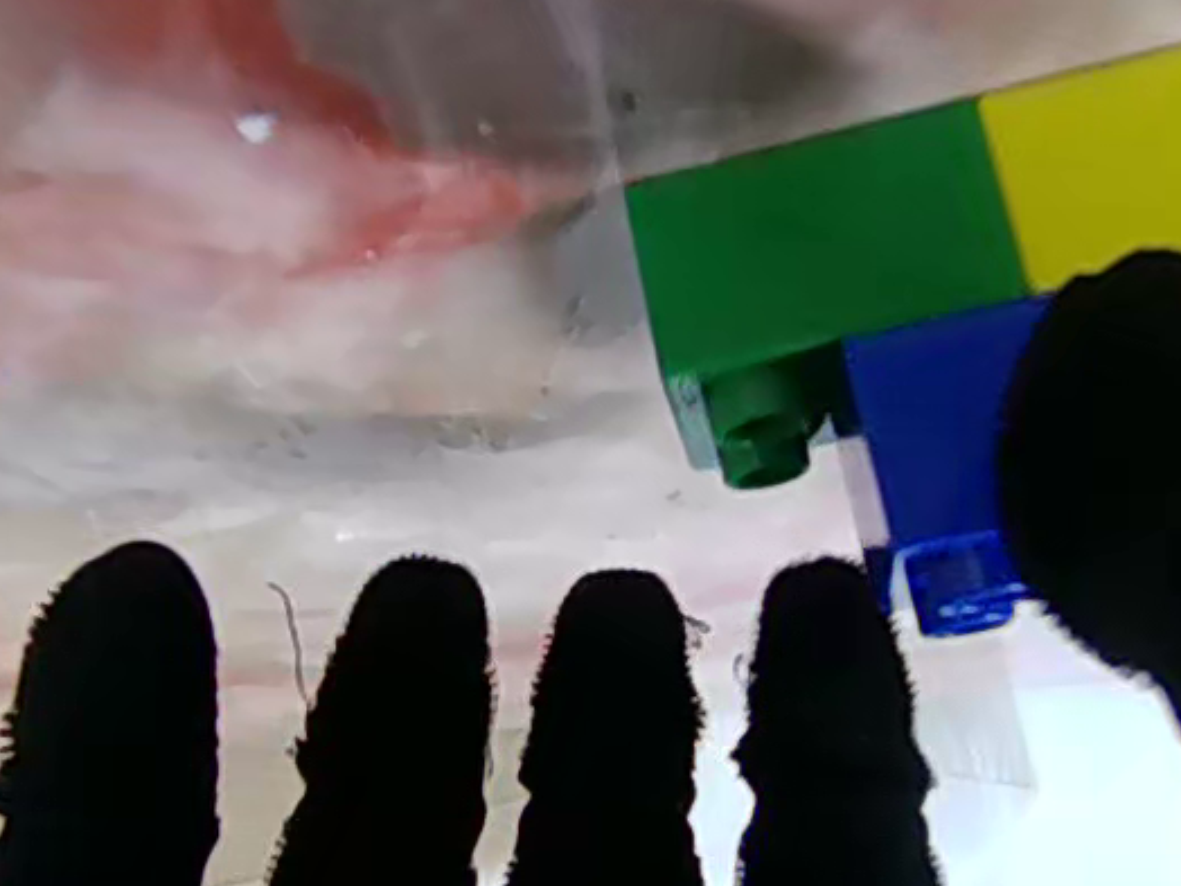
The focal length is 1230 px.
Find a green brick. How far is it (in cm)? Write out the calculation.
Location: (823, 246)
Edge pixels: (656, 346), (1019, 253)
Size in the image = √((1019 - 656)² + (346 - 253)²) = 375 px
Physical size ≈ 3.2 cm
Depth = focal length × physical size / size in the image = 1230 × 3.2 / 375 = 10.5 cm
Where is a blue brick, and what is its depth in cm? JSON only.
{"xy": [952, 422], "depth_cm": 10.6}
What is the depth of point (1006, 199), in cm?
10.7
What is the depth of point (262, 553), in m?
0.213
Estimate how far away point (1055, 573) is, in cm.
8.1
